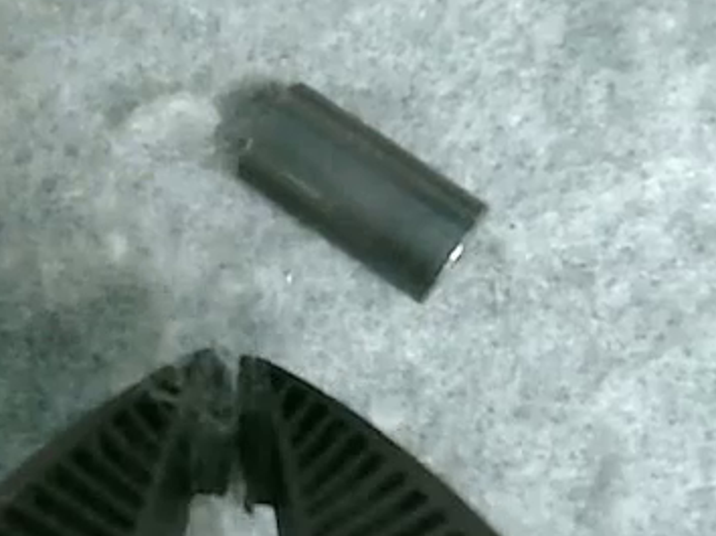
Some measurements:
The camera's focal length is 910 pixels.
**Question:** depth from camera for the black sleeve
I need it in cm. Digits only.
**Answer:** 13.1

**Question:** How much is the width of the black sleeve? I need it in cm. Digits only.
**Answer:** 1.7

